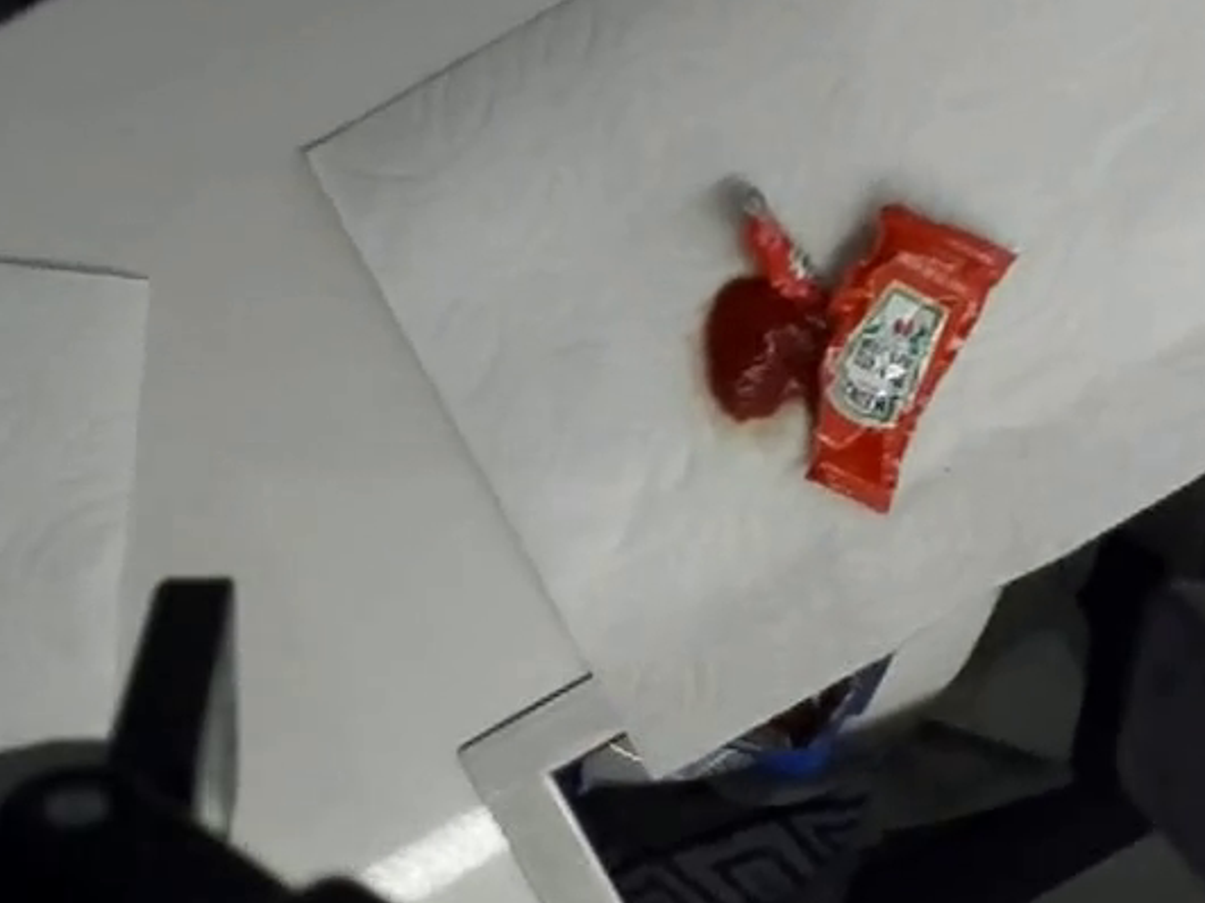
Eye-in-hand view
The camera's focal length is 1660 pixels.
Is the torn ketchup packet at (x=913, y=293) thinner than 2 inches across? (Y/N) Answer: Y
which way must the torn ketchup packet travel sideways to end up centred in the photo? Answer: left
